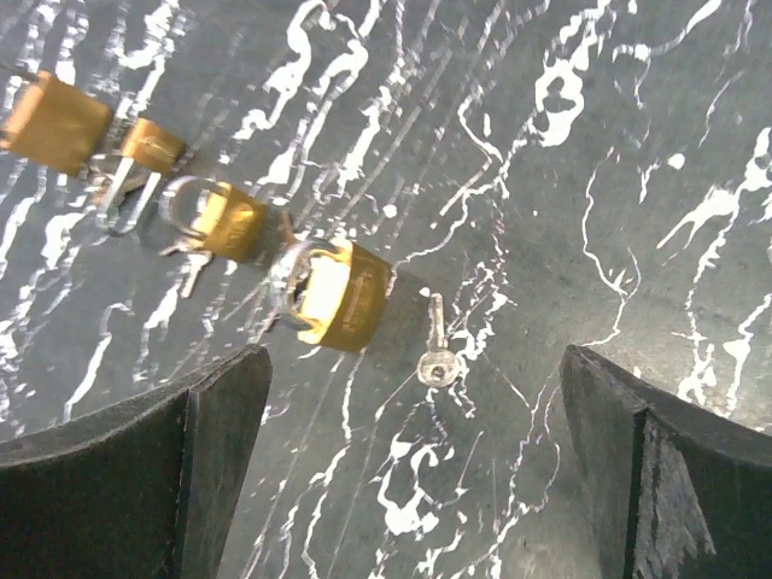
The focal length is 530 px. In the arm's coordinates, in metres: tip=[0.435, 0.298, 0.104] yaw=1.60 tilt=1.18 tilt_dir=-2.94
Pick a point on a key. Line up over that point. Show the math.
Key: pixel (440, 362)
Going straight down, the gripper lands at: (498, 385)
Gap right in the picture ≈ -0.027 m
Gap up in the picture ≈ 0.012 m
Picture right, in the arm's axes = (cos(yaw), sin(yaw)) = (cos(1.60), sin(1.60)) = (-0.029, 1.000)
Picture up, in the arm's axes = (-sin(yaw), cos(yaw)) = (-1.000, -0.029)
Move = gap right × picture right + gap up × picture up = -0.027 × (-0.029, 1.000) + 0.012 × (-1.000, -0.029) = (-0.011, -0.027) m
Goal = tip + move = (0.435, 0.298) + (-0.011, -0.027) = (0.424, 0.271) m
Distance to move = √((-0.011)² + (-0.027)²) = 0.029 m
Already lined up (within 0.02 m)? 0.029 ≥ 0.02, so no
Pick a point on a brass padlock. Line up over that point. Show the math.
Brass padlock: pixel (327, 276)
Going straight down, the gripper lands at: (498, 385)
Gap right in the picture ≈ -0.062 m
Gap up in the picture ≈ 0.046 m
Picture right, in the arm's axes = (cos(yaw), sin(yaw)) = (cos(1.60), sin(1.60)) = (-0.029, 1.000)
Picture up, in the arm's axes = (-sin(yaw), cos(yaw)) = (-1.000, -0.029)
Move = gap right × picture right + gap up × picture up = -0.062 × (-0.029, 1.000) + 0.046 × (-1.000, -0.029) = (-0.044, -0.063) m
Goal = tip + move = (0.435, 0.298) + (-0.044, -0.063) = (0.391, 0.235) m
Distance to move = √((-0.044)² + (-0.063)²) = 0.077 m
Already lined up (within 0.02 m)? 0.077 ≥ 0.02, so no
